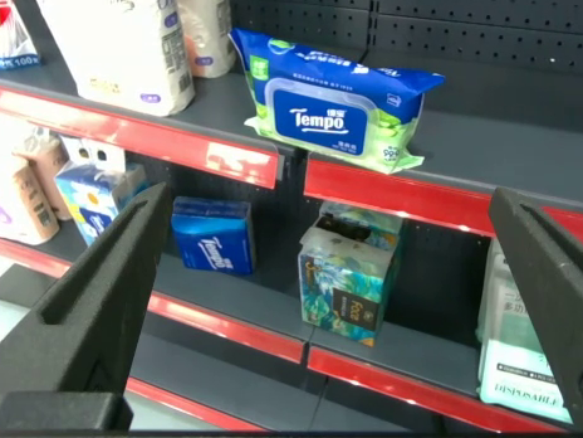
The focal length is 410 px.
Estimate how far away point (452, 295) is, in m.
0.731
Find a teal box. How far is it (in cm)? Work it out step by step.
Position in the image: (347, 275)
Edge pixels: (299, 265), (388, 293)
Size in the image = sqrt((388 - 299)^2 + (293 - 265)^2) = 93 px
Physical size ≈ 12.9 cm
Distance from the camera = focal length * physical size / size in the image = 410 * 12.9 / 93 = 56.9 cm
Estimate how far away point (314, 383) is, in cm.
85.2
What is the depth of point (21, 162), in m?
0.709
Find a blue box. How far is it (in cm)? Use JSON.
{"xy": [211, 233], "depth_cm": 67.0}
